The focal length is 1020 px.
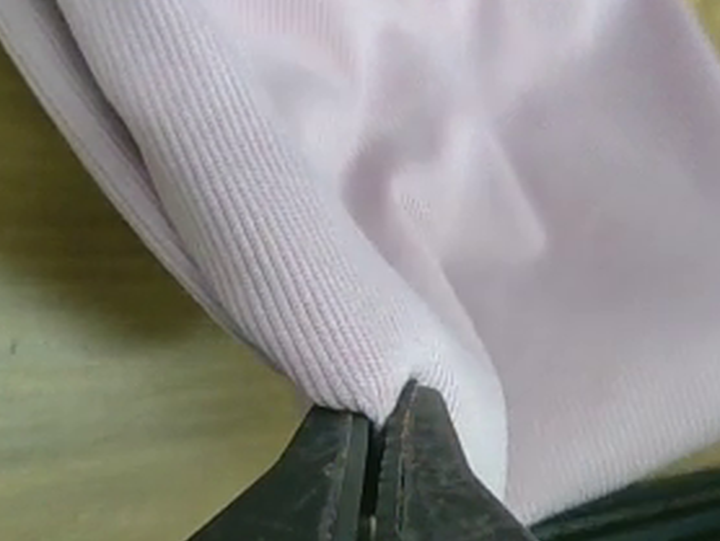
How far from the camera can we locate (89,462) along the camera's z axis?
25.2 centimetres

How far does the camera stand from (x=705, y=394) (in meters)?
0.196

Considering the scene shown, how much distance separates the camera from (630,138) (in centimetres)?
24.9

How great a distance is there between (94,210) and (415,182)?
76 mm

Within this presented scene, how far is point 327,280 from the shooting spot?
0.444 ft

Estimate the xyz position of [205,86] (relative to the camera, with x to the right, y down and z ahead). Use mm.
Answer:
(-23, -27, 153)

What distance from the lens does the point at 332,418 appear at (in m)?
0.126

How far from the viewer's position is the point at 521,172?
257 millimetres

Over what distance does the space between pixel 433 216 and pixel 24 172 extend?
9.4cm

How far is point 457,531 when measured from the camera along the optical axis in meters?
0.089

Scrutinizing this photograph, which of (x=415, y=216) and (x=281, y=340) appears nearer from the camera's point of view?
(x=281, y=340)

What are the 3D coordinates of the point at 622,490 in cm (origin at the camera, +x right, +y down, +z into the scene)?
(10.8, 9.0, 40.6)

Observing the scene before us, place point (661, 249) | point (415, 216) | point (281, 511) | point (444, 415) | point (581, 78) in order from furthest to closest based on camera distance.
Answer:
1. point (581, 78)
2. point (415, 216)
3. point (661, 249)
4. point (444, 415)
5. point (281, 511)

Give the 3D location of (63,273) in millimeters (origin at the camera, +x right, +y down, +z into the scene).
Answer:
(-68, 1, 240)

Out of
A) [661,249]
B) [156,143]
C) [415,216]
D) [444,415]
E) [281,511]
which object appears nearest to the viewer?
[281,511]

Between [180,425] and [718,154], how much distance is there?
0.151 metres

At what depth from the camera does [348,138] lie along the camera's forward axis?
9.63 inches

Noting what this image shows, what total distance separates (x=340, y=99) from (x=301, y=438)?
13.8cm

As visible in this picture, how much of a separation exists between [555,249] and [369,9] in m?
0.075

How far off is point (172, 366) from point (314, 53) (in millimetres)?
87

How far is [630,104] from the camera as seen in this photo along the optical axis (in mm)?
256

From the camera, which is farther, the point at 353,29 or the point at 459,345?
the point at 353,29

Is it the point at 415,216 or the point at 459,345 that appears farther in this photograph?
the point at 415,216
